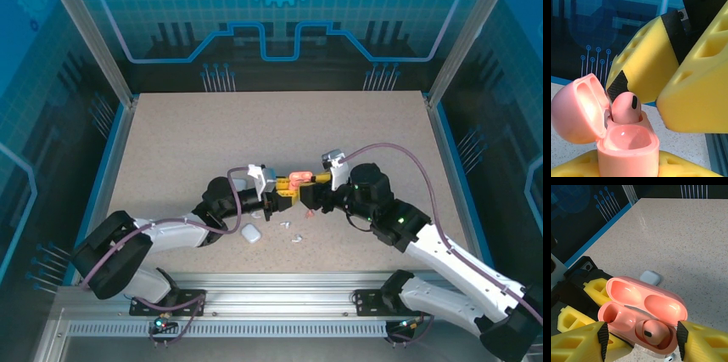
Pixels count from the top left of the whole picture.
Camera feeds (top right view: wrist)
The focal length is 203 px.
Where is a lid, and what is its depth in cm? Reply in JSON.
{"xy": [577, 111], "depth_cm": 5.8}
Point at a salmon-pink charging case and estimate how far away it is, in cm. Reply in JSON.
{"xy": [628, 173], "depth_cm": 6.0}
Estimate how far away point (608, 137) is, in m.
0.070
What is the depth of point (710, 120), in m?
0.069
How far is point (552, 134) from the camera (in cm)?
45.4
